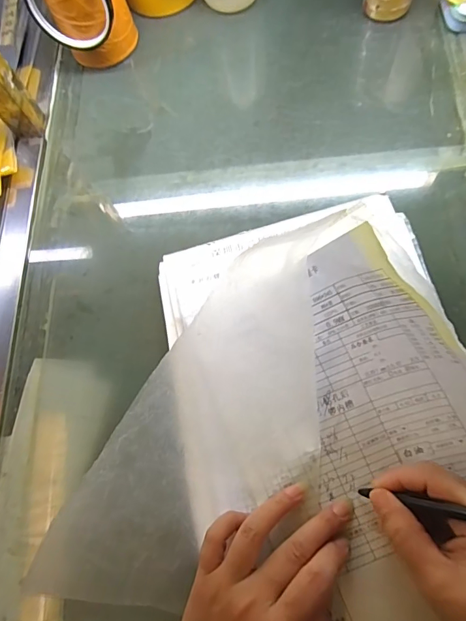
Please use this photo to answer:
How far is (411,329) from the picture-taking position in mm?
284

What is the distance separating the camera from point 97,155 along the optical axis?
449 mm

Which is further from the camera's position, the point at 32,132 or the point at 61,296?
the point at 32,132

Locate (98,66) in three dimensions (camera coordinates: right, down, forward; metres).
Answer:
(-0.158, -0.286, 0.482)

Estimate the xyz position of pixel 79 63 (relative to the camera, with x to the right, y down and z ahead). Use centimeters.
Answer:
(-18.1, -29.2, 48.7)

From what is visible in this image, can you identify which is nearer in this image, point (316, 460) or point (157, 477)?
point (157, 477)

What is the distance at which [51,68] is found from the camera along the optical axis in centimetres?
49.4

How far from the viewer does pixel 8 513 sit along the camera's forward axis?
0.346m

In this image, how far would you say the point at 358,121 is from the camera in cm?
42.0

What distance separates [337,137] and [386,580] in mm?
386

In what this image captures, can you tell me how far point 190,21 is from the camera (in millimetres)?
497

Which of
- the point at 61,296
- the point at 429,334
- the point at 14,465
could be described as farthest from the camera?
the point at 61,296

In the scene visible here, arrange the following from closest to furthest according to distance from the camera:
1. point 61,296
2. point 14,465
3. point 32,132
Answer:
point 14,465, point 61,296, point 32,132

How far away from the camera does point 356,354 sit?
326mm

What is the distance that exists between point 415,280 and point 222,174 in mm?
246

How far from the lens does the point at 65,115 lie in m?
0.472

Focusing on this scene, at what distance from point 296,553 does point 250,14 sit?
1.824 ft

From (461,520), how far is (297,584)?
0.352 feet

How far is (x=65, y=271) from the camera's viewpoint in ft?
1.341

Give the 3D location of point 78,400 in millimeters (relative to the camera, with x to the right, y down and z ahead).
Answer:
(-139, 80, 374)

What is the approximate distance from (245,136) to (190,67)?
0.124 metres

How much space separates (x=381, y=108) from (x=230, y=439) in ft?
1.171

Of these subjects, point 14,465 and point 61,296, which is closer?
point 14,465
